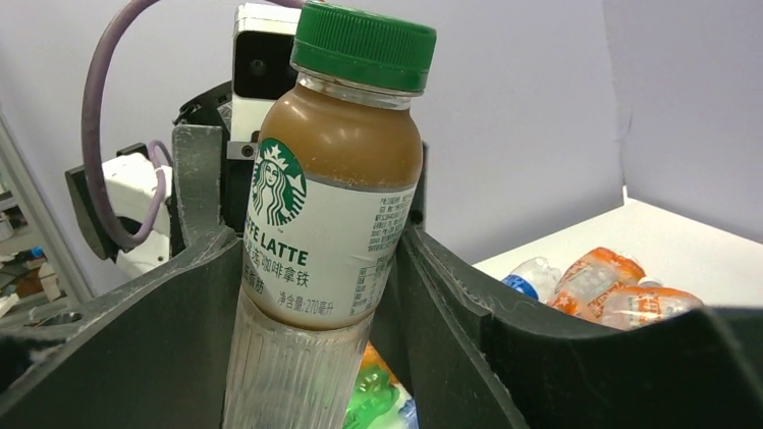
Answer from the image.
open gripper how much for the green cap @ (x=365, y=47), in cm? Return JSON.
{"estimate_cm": 1.5}
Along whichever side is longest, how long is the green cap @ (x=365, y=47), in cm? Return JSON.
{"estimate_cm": 3.3}
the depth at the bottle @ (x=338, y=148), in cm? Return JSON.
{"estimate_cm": 10.5}
